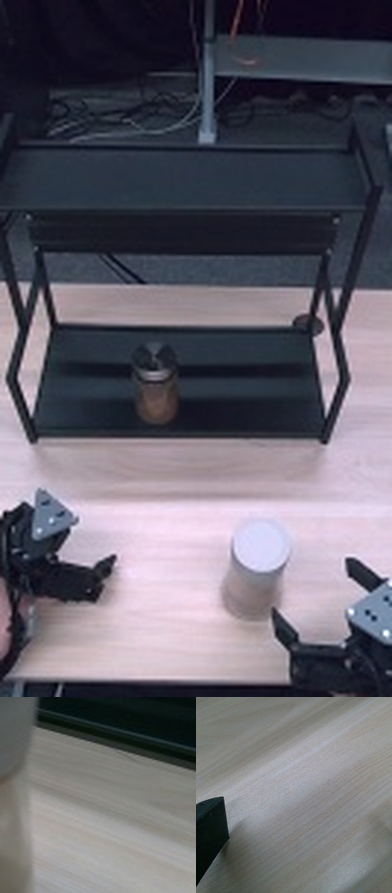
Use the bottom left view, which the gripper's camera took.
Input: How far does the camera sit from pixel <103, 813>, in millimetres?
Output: ~269 millimetres
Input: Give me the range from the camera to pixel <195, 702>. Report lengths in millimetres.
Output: ~421 millimetres
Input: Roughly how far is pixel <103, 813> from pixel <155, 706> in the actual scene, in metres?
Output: ~0.178 metres
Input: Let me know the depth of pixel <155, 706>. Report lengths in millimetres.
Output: ~406 millimetres
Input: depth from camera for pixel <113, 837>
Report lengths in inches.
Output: ~9.8 inches
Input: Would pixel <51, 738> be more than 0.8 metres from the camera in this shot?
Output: no
